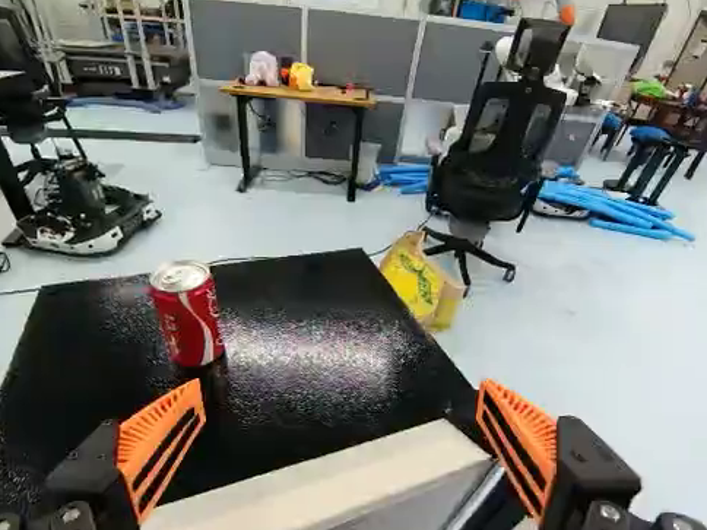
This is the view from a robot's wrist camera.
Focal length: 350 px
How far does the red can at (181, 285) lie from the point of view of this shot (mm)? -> 322 mm.
